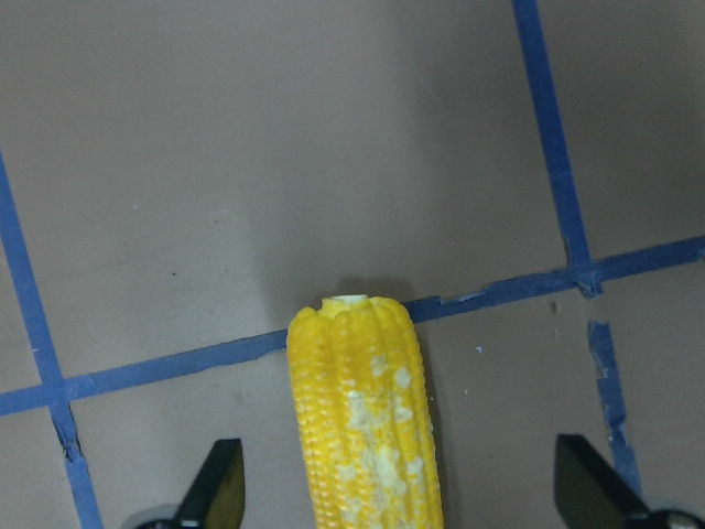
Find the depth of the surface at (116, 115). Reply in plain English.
About 218 mm.
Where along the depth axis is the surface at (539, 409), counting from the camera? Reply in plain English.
Maybe 223 mm.
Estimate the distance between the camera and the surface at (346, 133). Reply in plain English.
It's roughly 217 mm from the lens.
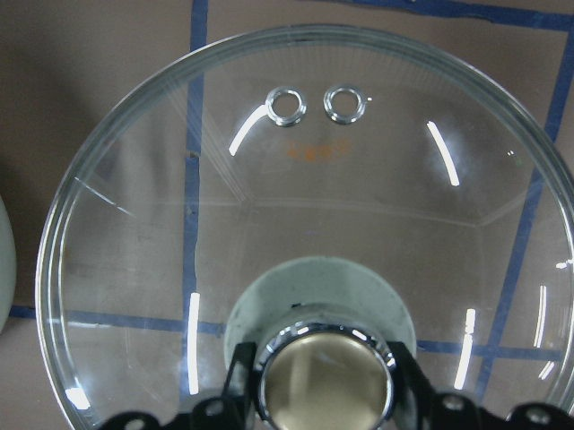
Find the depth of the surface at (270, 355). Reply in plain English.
About 130 mm.
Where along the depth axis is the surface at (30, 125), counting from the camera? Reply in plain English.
Maybe 276 mm.
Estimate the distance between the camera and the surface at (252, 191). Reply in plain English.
It's roughly 285 mm from the lens.
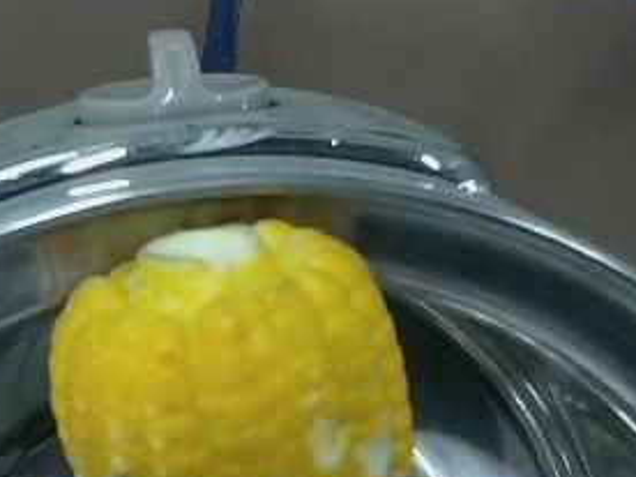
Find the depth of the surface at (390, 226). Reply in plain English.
About 184 mm.
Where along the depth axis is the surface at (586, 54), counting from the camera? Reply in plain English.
Maybe 318 mm.
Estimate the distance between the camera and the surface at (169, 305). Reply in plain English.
It's roughly 162 mm from the lens.
